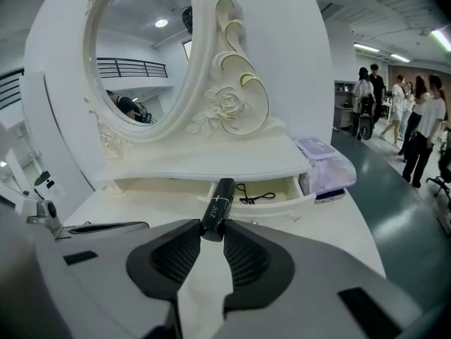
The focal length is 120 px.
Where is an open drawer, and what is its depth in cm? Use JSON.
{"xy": [278, 208], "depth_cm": 13.6}
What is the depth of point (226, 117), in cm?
25.2
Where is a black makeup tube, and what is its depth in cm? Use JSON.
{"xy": [216, 205], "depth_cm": 11.6}
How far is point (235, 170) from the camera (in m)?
0.20
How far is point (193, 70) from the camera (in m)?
0.22
